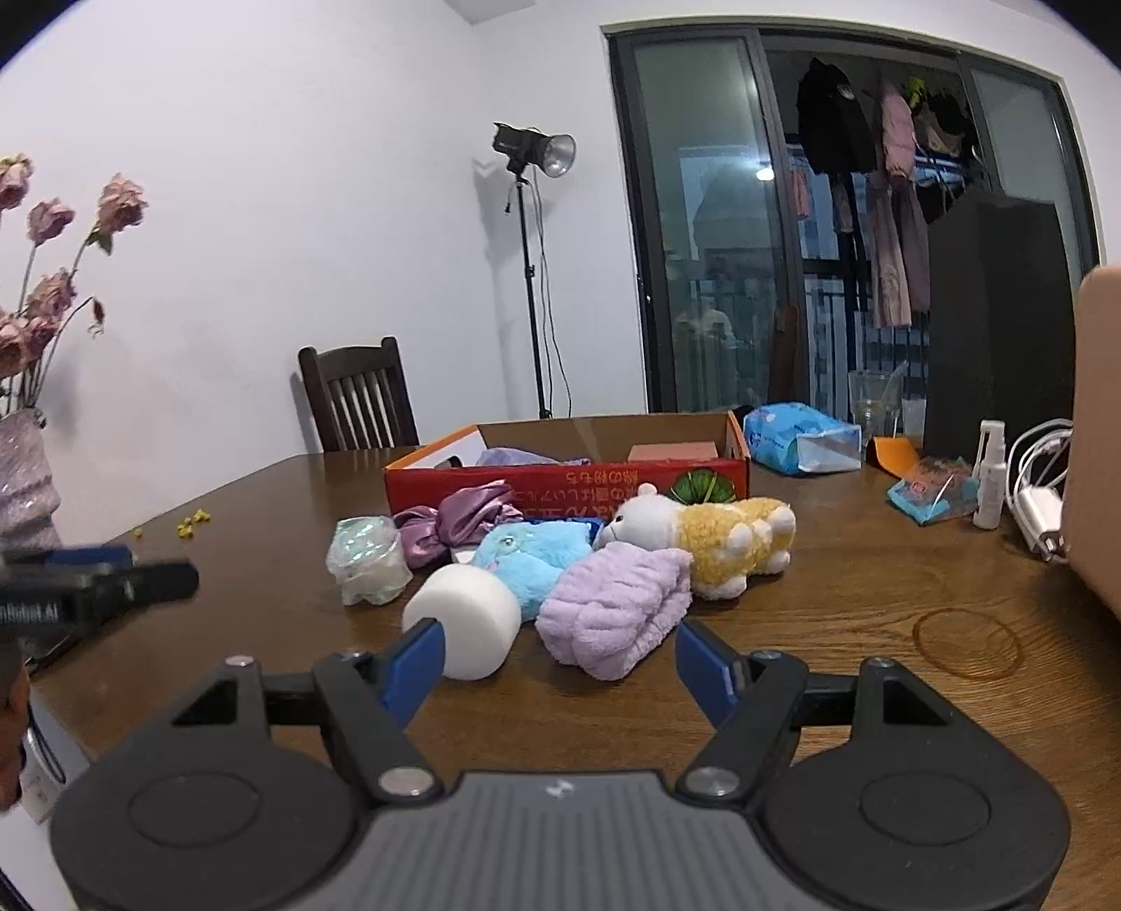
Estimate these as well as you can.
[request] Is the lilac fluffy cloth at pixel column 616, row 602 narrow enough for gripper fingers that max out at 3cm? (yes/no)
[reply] no
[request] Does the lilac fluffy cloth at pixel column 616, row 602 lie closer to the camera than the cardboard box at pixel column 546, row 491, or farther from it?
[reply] closer
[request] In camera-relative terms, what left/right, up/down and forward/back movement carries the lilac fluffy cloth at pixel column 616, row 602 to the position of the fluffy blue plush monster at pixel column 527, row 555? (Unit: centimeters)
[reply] 5.1cm to the left, 1.7cm up, 7.8cm forward
